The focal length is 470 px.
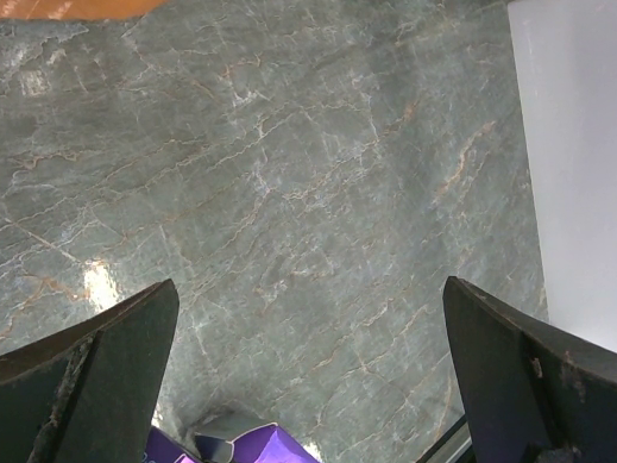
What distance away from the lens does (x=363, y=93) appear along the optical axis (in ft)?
1.48

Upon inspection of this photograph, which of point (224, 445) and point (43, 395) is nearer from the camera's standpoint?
point (43, 395)

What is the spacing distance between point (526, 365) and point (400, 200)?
403 millimetres

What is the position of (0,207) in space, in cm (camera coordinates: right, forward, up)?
(-17.2, 26.1, 1.3)

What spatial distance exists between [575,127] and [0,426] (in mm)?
737

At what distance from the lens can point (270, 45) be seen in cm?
38.1

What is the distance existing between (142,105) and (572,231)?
0.64 m

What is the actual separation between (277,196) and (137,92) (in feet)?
0.43

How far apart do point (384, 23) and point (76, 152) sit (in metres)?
0.33

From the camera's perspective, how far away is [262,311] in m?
0.37

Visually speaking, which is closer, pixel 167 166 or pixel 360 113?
pixel 167 166

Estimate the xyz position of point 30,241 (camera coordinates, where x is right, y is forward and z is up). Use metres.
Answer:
(-0.161, 0.270, -0.006)

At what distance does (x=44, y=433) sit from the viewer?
0.08 meters

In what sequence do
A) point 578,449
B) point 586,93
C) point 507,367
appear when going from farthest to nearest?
point 586,93 → point 507,367 → point 578,449

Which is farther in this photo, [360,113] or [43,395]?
[360,113]

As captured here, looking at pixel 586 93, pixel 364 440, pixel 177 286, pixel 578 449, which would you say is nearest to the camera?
pixel 578 449

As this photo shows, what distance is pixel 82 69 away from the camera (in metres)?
0.29

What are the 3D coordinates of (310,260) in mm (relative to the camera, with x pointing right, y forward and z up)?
(2, 408, -25)

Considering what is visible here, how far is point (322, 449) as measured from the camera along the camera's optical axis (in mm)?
414

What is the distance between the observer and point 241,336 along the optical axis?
36.1 cm

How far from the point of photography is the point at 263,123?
0.38 m

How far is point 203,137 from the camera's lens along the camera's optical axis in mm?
342

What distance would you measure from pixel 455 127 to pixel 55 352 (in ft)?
1.77
